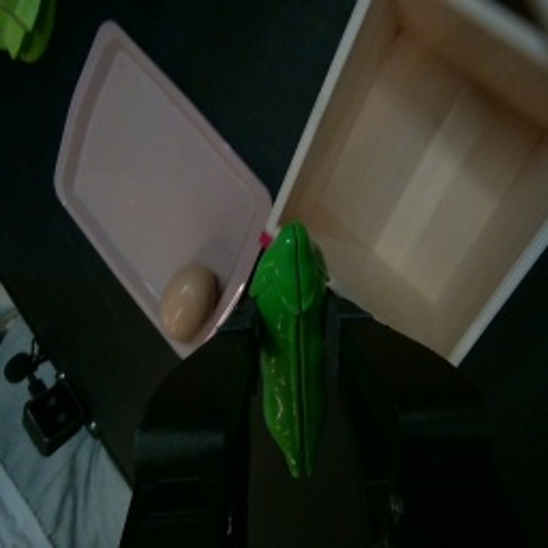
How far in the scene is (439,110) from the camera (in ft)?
0.745

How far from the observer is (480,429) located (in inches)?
2.78

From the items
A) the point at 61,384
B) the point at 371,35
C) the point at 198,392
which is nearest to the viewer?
the point at 198,392

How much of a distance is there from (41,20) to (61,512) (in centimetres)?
44.2

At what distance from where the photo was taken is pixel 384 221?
24.8 cm

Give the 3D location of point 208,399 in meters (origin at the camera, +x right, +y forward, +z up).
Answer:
(-0.015, 0.078, -0.022)

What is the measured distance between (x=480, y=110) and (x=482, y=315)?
11.5 cm

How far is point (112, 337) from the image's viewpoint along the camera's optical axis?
0.372 metres

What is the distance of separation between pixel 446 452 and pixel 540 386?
0.208m

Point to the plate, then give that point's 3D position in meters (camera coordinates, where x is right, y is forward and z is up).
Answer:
[140, 150], at (-0.131, 0.328, 0.091)

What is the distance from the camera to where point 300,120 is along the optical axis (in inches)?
10.47

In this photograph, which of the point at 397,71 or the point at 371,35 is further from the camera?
the point at 397,71

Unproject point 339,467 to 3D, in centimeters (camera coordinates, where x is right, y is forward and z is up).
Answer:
(5.6, 28.5, -12.3)

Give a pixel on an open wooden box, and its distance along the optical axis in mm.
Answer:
(439,163), 230 mm

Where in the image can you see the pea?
(285,354)

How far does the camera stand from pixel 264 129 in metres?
0.278

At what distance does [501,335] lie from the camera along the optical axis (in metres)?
0.227

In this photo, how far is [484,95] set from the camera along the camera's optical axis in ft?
0.709

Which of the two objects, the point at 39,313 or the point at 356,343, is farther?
the point at 39,313

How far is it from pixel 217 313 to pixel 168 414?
9.20 inches
